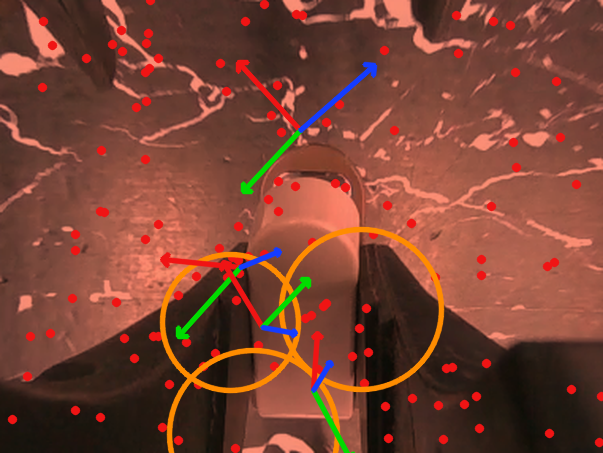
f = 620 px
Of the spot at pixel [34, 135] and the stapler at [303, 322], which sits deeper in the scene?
the spot at pixel [34, 135]
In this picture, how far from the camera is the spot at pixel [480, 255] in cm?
25.2 cm
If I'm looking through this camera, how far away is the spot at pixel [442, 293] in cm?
25.3 cm
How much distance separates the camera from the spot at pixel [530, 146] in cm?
24.9 cm
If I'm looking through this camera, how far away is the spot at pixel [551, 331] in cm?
25.2 cm
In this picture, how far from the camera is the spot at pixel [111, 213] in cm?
25.8 cm
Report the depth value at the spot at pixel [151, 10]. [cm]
25.4 cm
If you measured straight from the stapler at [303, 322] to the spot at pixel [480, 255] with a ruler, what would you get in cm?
14.2 cm
